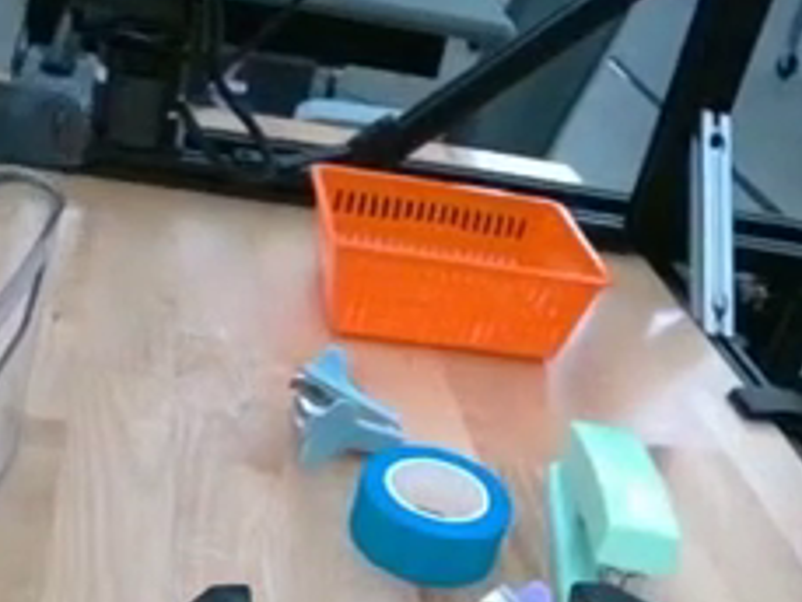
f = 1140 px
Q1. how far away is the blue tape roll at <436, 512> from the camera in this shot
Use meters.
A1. roughly 0.443 m

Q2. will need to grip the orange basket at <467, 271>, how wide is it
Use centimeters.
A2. roughly 14.9 cm

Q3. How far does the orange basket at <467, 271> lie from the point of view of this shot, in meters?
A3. roughly 0.589 m

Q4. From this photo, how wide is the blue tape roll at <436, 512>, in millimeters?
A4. roughly 58 mm

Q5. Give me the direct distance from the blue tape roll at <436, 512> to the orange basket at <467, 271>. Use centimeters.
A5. roughly 18.8 cm

